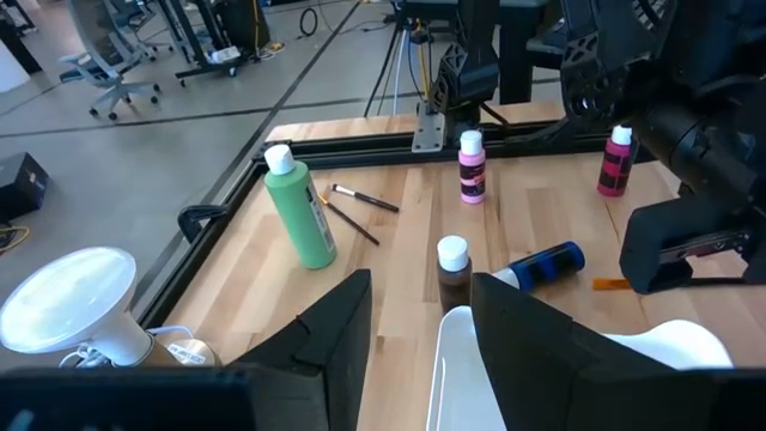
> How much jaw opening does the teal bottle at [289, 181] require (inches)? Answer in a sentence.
A grasp on the teal bottle at [289, 181] requires a jaw opening of about 1.8in.
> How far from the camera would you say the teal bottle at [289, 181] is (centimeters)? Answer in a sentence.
The range from the camera to the teal bottle at [289, 181] is 41.4cm.
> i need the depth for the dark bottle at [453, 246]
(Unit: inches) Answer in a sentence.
The dark bottle at [453, 246] is at a depth of 13.8in.
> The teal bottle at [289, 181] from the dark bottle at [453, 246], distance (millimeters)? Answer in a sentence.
distance from the teal bottle at [289, 181] to the dark bottle at [453, 246] is roughly 187mm
